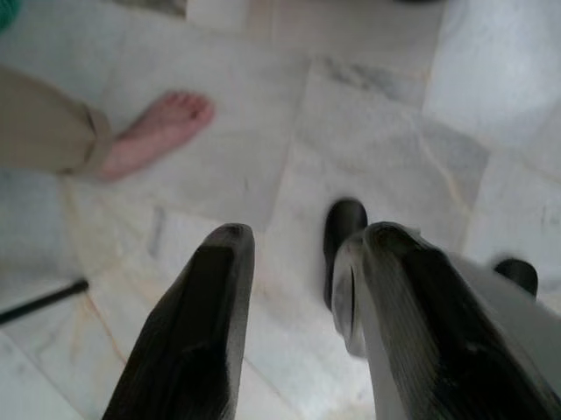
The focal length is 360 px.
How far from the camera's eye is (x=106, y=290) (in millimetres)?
658

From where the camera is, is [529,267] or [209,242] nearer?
[209,242]

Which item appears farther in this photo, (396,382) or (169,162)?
(169,162)

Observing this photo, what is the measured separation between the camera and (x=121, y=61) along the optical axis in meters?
0.636

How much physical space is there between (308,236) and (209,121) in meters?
0.266

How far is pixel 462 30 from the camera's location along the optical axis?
0.573 m

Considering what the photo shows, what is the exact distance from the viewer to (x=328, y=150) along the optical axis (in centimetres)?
60.7

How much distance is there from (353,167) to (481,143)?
0.704 feet

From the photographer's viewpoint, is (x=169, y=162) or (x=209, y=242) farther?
(x=169, y=162)

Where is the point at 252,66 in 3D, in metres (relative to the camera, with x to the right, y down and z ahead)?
(-0.055, -0.255, 0.608)

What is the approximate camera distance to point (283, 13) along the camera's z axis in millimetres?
597

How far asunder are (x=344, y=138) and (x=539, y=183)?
1.082 ft

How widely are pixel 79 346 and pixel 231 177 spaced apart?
1.437 feet

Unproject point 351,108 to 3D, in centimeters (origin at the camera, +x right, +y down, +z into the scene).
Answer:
(11.4, -17.7, 59.9)

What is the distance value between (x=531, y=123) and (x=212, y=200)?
55.2 centimetres

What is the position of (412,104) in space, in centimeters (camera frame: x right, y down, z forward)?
(21.6, -18.2, 58.9)

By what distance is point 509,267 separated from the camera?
0.577 m

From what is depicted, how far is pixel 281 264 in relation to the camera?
624 millimetres

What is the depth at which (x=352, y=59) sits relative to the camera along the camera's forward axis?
0.592 meters

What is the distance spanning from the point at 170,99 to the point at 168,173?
130mm

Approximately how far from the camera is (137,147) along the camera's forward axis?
1.885 ft
